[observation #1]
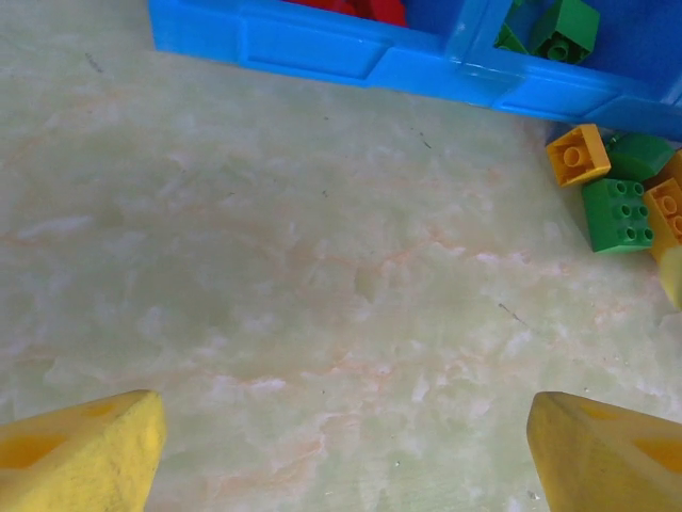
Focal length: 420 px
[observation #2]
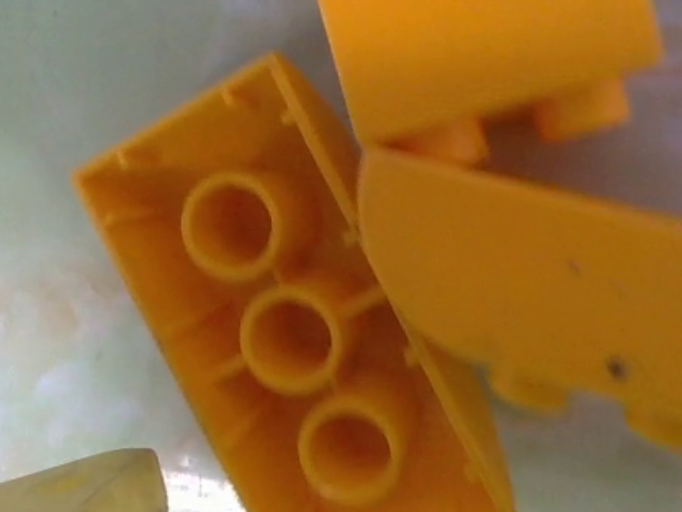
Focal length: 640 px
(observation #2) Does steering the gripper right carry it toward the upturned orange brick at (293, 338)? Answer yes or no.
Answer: no
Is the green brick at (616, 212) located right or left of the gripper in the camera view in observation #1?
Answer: right
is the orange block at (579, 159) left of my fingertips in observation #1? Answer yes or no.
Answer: no
